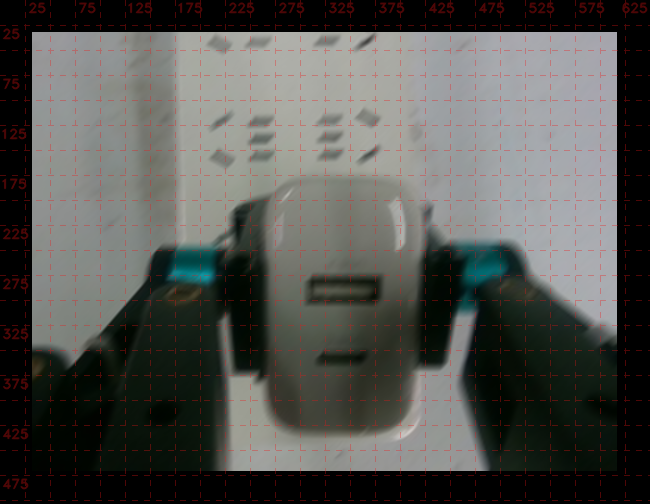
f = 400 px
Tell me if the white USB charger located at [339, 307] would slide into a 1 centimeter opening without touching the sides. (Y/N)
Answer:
N
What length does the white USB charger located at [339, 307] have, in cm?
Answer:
approximately 6.0 centimeters
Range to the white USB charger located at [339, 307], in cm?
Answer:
approximately 8.8 centimeters
